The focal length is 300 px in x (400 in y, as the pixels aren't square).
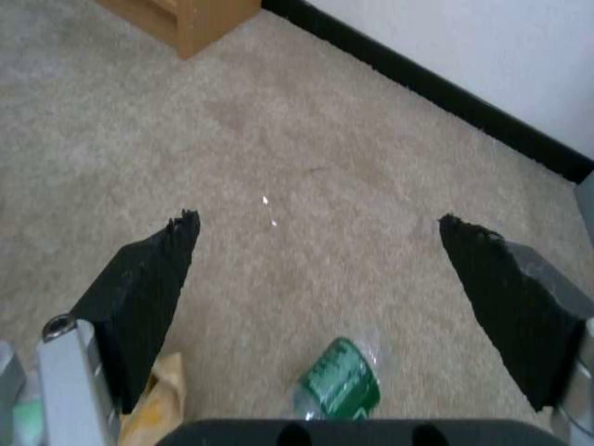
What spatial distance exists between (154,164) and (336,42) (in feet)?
1.752

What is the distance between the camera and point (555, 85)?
0.620 metres

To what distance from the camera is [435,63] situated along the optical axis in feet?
2.279

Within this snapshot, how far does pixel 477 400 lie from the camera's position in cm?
33.1

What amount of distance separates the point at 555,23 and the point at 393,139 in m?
0.352

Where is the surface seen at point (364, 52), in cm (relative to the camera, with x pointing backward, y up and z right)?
(-73.9, 31.7, 16.5)

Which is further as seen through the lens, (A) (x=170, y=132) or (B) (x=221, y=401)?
(A) (x=170, y=132)

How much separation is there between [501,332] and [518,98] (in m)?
0.748

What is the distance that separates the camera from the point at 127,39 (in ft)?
1.818

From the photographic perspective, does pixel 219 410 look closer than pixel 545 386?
No

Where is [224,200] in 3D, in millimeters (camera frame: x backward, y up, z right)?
(-399, 23, -97)

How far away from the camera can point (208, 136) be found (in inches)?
18.16

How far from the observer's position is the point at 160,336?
0.091 meters

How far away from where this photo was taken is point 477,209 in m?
0.534

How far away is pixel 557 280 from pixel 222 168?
1.311ft

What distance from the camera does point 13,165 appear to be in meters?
0.356

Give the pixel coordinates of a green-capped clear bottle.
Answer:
(340,380)

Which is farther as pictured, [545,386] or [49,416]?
[545,386]
